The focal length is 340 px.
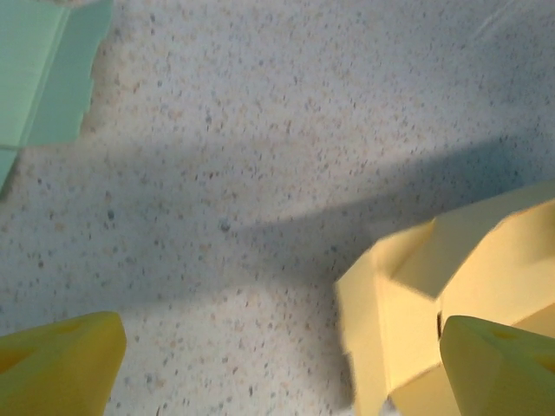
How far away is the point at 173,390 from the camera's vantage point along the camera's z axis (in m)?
0.17

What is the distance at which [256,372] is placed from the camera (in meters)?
0.19

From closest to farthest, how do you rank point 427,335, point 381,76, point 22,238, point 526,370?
point 526,370 → point 22,238 → point 427,335 → point 381,76

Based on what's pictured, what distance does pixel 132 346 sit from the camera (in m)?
0.17

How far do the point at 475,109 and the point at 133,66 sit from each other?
28.0cm

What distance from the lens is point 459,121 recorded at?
285mm

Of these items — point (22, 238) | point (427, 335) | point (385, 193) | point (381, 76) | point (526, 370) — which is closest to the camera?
point (526, 370)

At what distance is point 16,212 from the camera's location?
6.95 inches

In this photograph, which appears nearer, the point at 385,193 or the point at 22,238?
the point at 22,238

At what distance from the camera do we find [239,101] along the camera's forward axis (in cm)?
23.2

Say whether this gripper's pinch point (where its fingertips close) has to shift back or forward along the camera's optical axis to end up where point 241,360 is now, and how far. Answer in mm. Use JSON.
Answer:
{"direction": "forward", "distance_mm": 94}

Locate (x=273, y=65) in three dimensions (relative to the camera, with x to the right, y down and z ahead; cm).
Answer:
(-0.3, -10.5, 24.8)

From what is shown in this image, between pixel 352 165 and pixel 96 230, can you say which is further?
pixel 352 165

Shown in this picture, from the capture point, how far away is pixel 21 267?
17.1 cm

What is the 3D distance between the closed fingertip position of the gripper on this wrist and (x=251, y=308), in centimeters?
10.7

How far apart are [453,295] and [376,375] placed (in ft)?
0.27

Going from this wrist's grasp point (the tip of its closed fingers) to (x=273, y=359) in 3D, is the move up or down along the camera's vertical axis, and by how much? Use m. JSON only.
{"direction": "down", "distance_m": 0.052}

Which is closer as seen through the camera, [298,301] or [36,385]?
[36,385]

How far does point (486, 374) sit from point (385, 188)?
182mm

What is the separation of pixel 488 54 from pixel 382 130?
0.16m

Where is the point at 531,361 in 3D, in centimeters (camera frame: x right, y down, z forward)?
(4.9, 3.0, 6.5)

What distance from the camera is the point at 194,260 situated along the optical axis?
195 mm

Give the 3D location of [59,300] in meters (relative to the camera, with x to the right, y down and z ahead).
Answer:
(-0.112, 0.048, 0.171)

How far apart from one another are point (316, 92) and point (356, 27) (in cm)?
8.2

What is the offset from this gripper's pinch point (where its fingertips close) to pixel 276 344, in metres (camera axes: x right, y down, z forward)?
(-0.002, 0.045, 0.101)

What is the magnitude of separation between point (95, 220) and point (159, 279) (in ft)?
0.16

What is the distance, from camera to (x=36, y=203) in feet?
0.59
